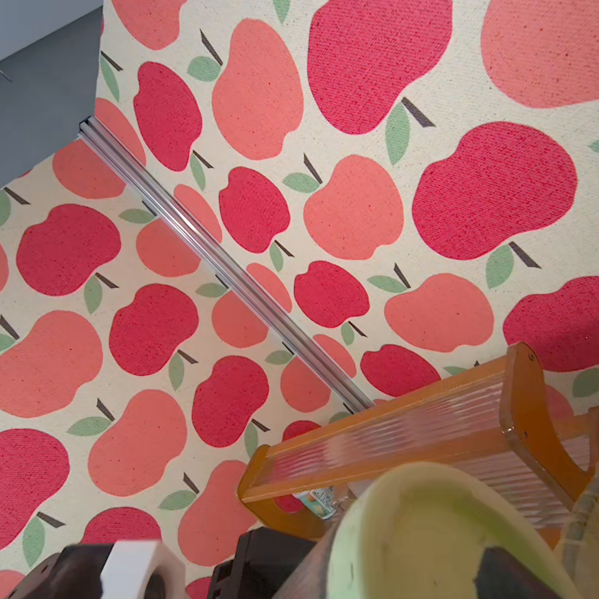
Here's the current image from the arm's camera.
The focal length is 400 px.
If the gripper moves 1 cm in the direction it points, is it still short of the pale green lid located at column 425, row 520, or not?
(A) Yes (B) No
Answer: A
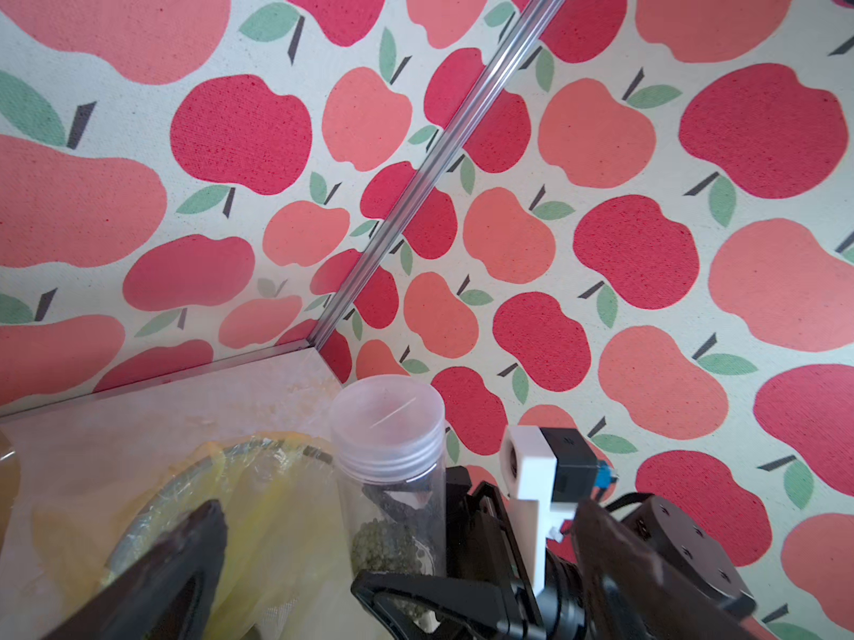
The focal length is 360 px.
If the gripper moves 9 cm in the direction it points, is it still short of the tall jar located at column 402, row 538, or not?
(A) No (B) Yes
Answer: A
